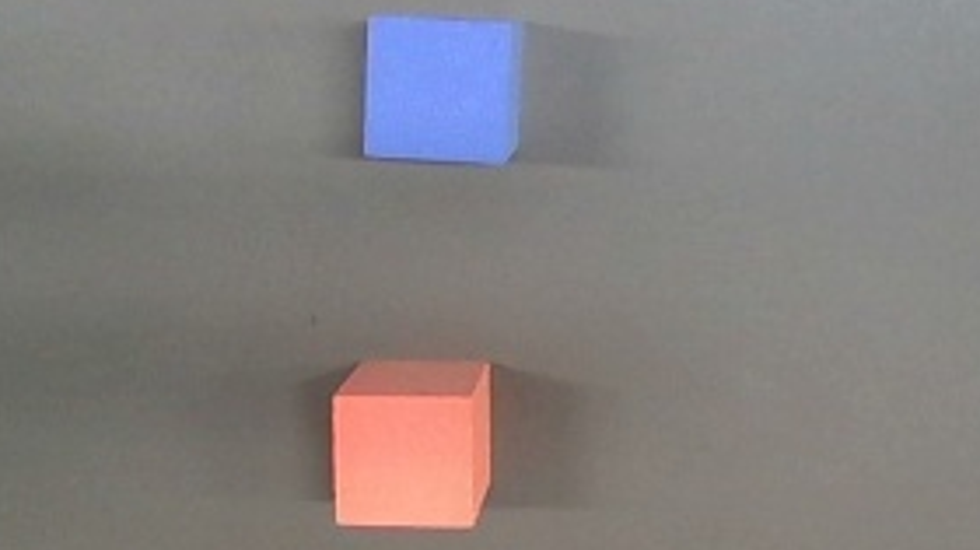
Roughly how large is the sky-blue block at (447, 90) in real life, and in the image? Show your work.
True span ≈ 6.4 cm
Edges: (369, 86), (519, 94)
Span in the image = √((519 − 369)² + (94 − 86)²) = 150 px
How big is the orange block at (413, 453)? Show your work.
True span ≈ 7.4 cm
Edges: (413, 362), (413, 527)
Span in the image = 527 − 362 = 165 px
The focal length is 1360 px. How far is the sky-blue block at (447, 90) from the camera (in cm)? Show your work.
Depth = focal length × true span ÷ span in the image = 1360 × 6.4 ÷ 150 = 58.0 cm
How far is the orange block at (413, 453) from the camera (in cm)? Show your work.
Depth = focal length × true span ÷ span in the image = 1360 × 7.4 ÷ 165 = 61.0 cm
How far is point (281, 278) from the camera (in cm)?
64.8
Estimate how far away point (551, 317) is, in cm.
64.8
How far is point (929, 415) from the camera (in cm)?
65.1
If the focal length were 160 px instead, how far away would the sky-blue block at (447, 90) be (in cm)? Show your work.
Depth = focal length × true span ÷ span in the image = 160 × 6.4 ÷ 150 = 6.8 cm
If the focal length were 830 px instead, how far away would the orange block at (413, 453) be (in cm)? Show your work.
Depth = focal length × true span ÷ span in the image = 830 × 7.4 ÷ 165 = 37.2 cm
